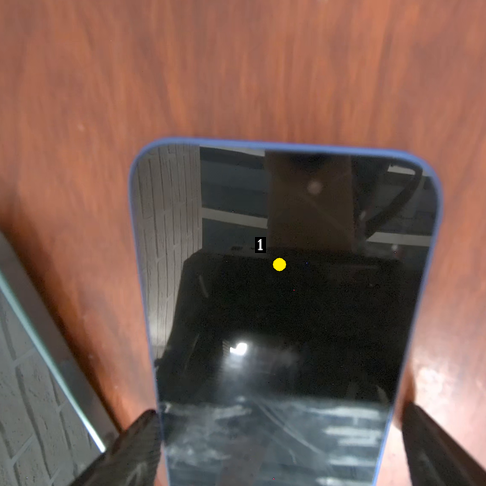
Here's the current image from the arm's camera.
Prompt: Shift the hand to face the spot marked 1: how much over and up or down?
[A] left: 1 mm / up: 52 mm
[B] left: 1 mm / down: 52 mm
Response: A

